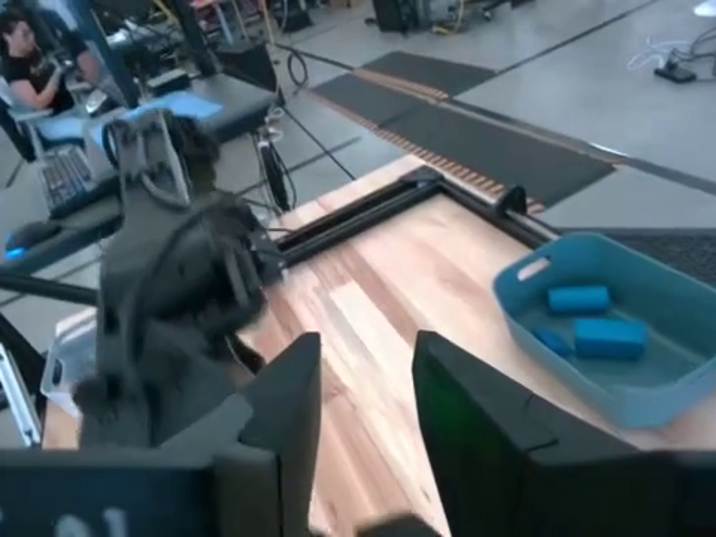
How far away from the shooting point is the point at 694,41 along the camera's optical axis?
129.53 inches

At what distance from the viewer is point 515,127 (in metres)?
3.002

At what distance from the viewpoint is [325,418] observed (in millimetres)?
560

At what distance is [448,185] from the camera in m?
0.893

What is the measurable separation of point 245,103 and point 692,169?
2.099 meters

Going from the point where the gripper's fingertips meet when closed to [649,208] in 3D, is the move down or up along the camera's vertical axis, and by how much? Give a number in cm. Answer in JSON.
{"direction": "up", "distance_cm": 27.6}

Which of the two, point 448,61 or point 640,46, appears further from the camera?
point 448,61

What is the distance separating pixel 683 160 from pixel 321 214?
213.5 centimetres

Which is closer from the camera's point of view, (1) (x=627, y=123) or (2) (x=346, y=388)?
(2) (x=346, y=388)

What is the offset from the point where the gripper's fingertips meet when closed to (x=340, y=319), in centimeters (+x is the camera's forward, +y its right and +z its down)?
(57.9, -2.9, 5.4)

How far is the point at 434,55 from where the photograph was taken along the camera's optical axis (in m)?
4.471

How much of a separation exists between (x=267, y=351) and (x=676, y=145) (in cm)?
253.0

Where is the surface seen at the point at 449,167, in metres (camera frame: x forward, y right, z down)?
(2.817, 0.520, -0.579)

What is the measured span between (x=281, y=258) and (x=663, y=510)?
79.6cm

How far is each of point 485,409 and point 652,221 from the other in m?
2.323

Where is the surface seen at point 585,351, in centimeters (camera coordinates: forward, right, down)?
(52.9, 24.1, 8.8)

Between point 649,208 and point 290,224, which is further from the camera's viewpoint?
point 649,208

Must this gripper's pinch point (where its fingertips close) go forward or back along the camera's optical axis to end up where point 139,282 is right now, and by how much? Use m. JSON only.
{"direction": "forward", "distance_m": 0.139}

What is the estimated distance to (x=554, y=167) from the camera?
2558mm

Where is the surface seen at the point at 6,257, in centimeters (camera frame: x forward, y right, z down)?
(109.5, -84.7, -2.7)

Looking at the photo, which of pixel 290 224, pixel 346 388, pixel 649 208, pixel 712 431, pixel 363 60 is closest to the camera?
pixel 712 431

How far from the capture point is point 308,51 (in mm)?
5228

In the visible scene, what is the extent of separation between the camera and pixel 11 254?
1.075 metres

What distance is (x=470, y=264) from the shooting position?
2.339 ft

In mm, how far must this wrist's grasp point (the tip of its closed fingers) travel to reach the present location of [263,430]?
50

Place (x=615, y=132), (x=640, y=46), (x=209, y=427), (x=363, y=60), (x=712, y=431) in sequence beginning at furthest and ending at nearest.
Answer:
(x=363, y=60)
(x=640, y=46)
(x=615, y=132)
(x=712, y=431)
(x=209, y=427)

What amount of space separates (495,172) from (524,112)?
0.730 metres
